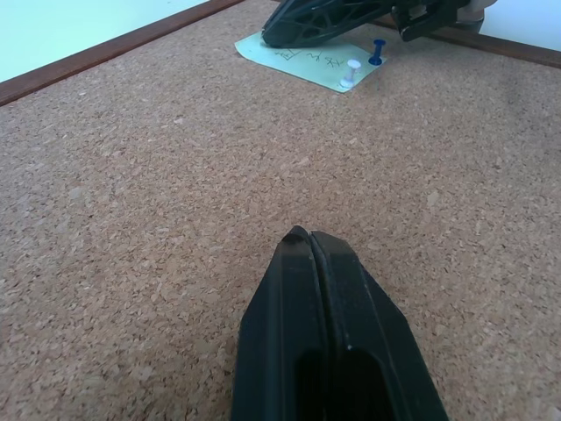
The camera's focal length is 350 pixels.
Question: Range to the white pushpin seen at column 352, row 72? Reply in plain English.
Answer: 183 millimeters or so.

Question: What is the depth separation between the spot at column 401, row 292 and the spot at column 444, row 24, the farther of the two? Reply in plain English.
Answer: The spot at column 444, row 24 is farther by 87 millimeters.

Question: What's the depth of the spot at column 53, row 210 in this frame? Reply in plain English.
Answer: It's roughly 120 millimeters from the lens.

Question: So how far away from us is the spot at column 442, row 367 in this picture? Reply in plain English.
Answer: Approximately 86 millimeters.

